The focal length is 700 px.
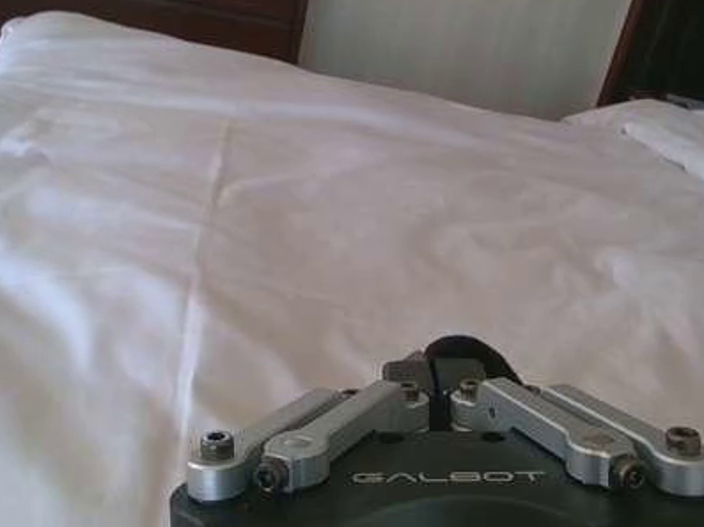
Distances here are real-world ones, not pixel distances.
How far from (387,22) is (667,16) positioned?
4.261ft

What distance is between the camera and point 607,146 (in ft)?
4.055

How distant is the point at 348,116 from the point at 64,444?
677 millimetres

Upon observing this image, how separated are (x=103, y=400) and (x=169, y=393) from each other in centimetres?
3.3

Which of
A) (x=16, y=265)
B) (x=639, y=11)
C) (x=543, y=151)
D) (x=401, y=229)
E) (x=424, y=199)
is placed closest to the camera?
(x=16, y=265)

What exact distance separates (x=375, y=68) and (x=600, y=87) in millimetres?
1153

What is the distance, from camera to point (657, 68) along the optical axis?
318.2cm

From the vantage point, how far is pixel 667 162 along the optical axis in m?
1.223

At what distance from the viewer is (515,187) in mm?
839

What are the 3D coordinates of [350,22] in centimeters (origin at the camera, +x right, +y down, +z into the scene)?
(-0.7, -108.6, 308.2)

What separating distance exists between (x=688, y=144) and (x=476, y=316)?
2.903 feet

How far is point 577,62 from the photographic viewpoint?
331.2cm

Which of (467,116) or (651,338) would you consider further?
(467,116)

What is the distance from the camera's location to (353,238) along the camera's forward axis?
61.6 centimetres

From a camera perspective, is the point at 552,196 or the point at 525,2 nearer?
the point at 552,196

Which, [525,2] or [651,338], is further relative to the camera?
[525,2]

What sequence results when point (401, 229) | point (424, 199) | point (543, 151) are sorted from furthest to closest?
1. point (543, 151)
2. point (424, 199)
3. point (401, 229)

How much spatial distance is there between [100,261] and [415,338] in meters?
0.227

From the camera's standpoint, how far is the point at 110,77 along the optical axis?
901 mm

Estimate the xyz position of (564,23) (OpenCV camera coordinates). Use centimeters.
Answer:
(101.7, -114.3, 321.3)

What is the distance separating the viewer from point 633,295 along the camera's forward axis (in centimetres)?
62.3

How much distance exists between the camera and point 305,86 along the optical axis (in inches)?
41.44

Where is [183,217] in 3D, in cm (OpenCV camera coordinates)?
(-13.5, -3.8, 57.1)
